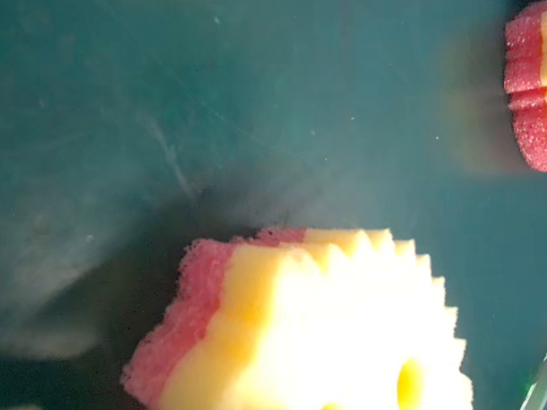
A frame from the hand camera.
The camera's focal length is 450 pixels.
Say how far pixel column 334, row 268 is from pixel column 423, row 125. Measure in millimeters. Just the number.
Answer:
125
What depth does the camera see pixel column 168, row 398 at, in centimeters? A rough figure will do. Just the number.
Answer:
9
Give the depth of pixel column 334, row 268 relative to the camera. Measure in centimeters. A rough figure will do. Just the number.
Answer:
11
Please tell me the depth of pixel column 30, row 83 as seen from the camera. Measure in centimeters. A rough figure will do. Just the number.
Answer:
9
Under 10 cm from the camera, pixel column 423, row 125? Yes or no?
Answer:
no
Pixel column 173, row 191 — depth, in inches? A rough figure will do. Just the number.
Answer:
5
